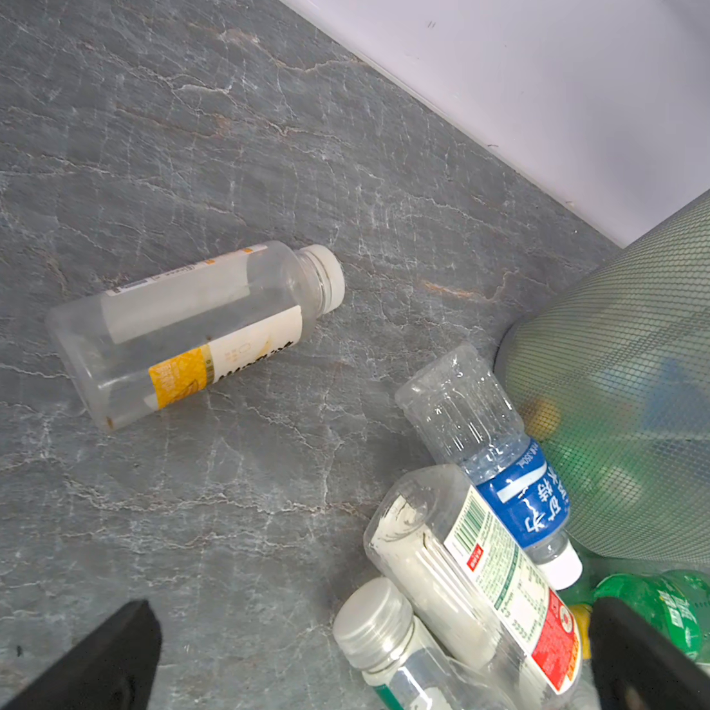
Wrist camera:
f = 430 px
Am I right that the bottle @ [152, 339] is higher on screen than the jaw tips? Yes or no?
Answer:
Yes
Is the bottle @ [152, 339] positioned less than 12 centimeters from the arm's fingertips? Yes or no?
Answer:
No
